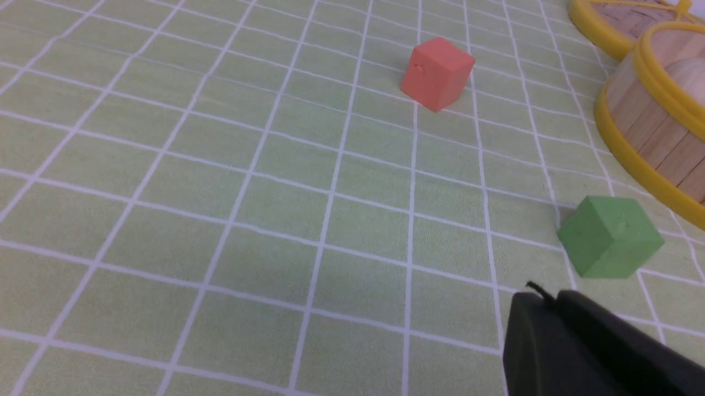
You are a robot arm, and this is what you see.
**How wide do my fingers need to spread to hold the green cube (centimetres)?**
5.2 cm

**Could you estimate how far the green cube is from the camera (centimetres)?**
26.8 cm

